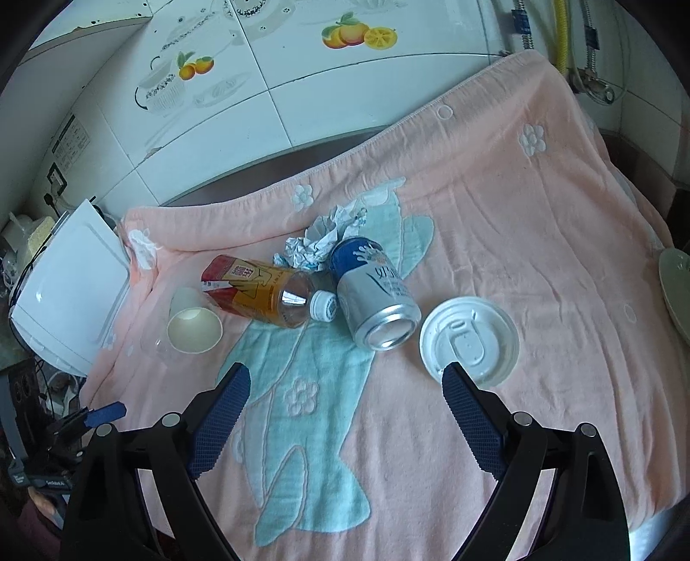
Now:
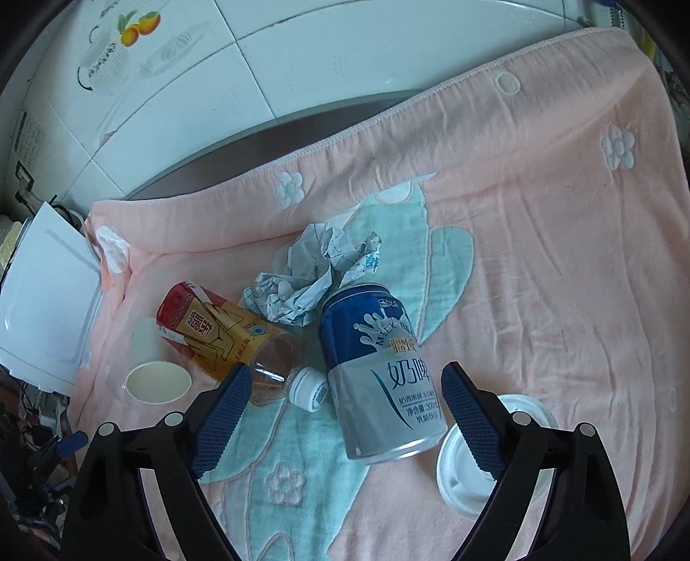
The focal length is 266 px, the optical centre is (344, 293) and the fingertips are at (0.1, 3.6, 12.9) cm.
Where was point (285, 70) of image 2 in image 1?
[301, 113]
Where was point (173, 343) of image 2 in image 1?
[215, 293]
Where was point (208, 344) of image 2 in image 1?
[251, 280]
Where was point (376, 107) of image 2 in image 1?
[361, 138]
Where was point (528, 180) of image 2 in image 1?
[470, 176]
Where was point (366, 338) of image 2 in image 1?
[360, 257]
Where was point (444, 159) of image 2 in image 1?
[406, 166]
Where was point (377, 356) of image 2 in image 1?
[368, 265]
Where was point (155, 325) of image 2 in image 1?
[194, 288]
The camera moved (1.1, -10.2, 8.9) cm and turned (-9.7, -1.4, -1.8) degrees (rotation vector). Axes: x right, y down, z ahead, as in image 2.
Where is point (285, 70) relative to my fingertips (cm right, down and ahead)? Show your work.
Same point in image 1: (301, 113)
Lens distortion: too large to triangulate
Estimated depth: about 18.8 cm
Right of the camera: about -5.8 cm
Down from the camera: about -22.0 cm
Offset = (right, down, depth) - fingertips = (-5.8, -22.0, 18.8) - (0.1, 3.6, 12.9) = (-5.9, -25.6, 5.9) cm
Between the fingers? no
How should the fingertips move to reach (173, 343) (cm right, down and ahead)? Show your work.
Same point in image 1: (215, 293)
Lens distortion: too large to triangulate
Estimated depth: about 20.2 cm
Right of the camera: about -15.5 cm
Down from the camera: about 4.5 cm
Offset = (right, down, depth) - fingertips = (-15.5, 4.5, 20.2) - (0.1, 3.6, 12.9) = (-15.6, 0.9, 7.3) cm
Between the fingers? no
